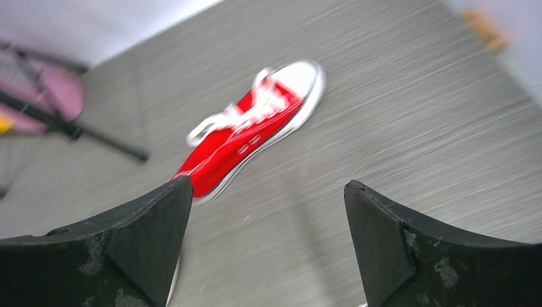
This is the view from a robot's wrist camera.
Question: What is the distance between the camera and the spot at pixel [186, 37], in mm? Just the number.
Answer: 520

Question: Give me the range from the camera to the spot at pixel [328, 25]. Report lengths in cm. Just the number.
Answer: 43.9

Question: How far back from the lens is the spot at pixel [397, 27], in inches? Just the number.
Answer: 15.9

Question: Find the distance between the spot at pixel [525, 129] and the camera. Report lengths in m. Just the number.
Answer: 0.310

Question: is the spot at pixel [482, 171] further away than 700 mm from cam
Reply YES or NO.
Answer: NO

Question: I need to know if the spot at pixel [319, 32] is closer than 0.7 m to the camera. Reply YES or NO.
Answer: YES

